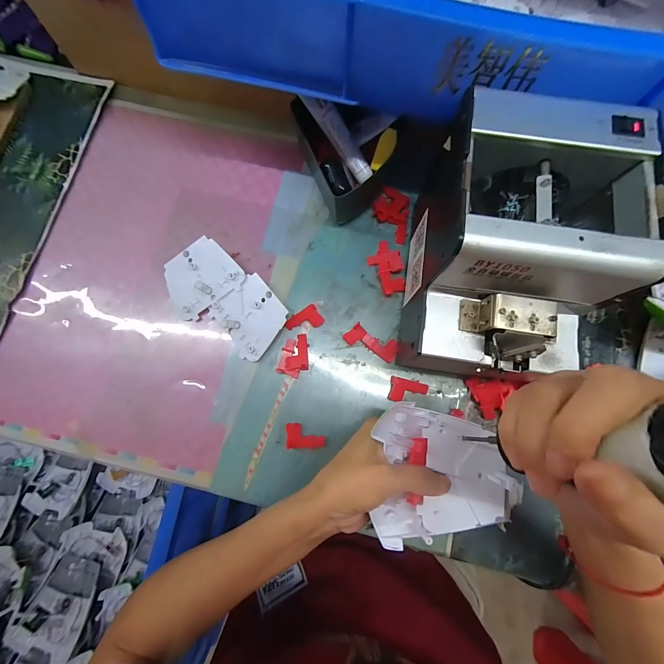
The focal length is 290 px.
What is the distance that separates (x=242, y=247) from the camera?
0.330 m

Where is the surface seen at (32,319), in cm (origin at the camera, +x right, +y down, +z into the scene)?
(-32.0, -1.3, 31.1)

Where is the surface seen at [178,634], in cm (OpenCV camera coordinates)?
(-12.1, 24.0, 23.1)

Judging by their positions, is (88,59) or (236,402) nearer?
(236,402)

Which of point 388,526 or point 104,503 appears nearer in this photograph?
point 388,526

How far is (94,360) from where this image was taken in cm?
30.8

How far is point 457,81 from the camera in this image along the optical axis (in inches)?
8.45

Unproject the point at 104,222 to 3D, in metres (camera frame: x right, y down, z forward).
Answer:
(-0.260, -0.126, 0.333)

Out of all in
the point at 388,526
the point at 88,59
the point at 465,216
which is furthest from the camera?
the point at 88,59

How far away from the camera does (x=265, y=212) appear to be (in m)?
0.338

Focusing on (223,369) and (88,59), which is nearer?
(223,369)

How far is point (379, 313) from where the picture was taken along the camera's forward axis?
31.3 centimetres

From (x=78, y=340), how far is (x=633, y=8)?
58.1cm

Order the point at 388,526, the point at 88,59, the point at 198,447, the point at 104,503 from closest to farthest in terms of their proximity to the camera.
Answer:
the point at 388,526 → the point at 198,447 → the point at 88,59 → the point at 104,503

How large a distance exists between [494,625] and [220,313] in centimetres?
122.9

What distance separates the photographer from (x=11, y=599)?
398 mm

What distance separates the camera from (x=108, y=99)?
363 mm

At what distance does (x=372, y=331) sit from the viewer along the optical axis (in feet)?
1.013

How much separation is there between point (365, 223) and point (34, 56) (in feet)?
1.593

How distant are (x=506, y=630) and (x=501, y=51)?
4.364ft

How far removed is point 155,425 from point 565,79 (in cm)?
44.2

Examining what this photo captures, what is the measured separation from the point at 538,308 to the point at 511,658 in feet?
3.995

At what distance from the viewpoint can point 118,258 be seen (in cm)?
32.4
